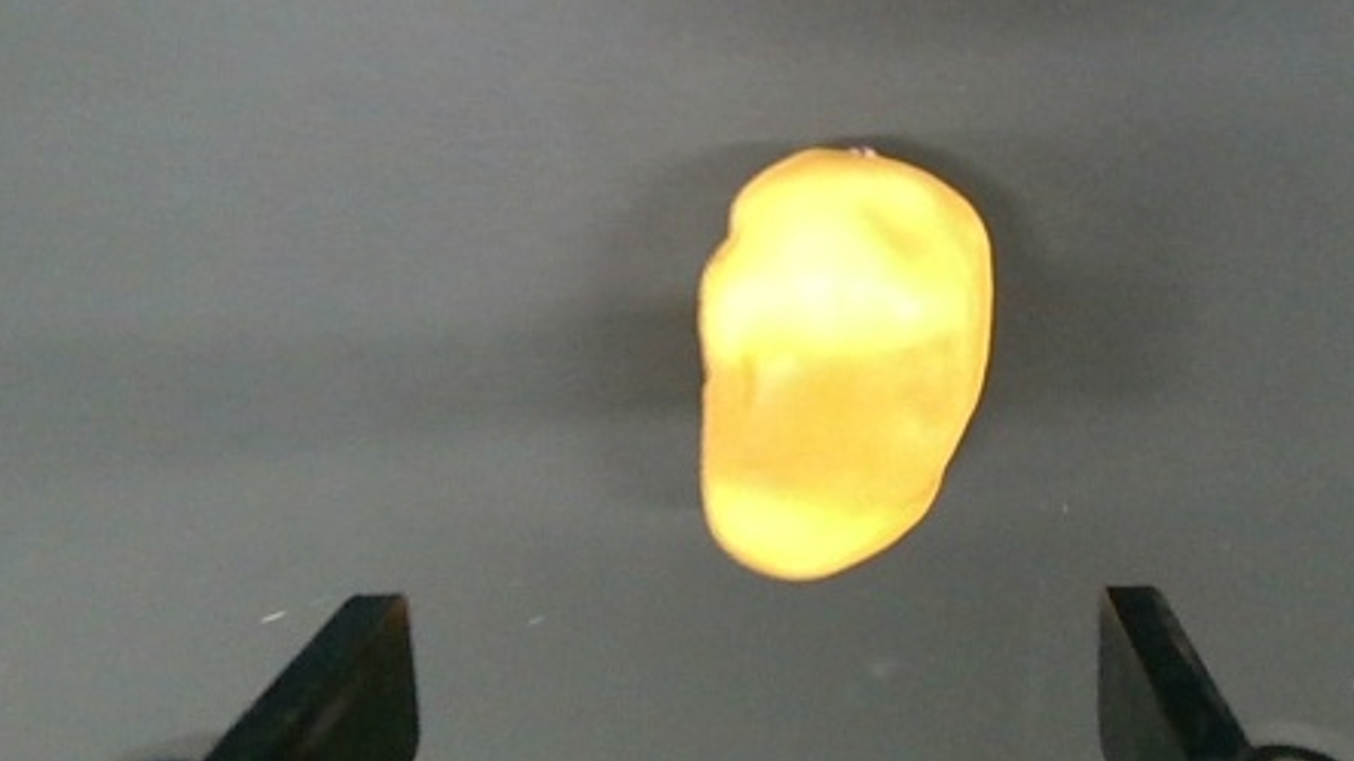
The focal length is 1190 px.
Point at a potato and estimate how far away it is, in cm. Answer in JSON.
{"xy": [845, 362], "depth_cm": 22.0}
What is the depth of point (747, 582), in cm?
30.4
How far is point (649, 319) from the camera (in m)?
0.273
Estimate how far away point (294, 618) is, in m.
0.302
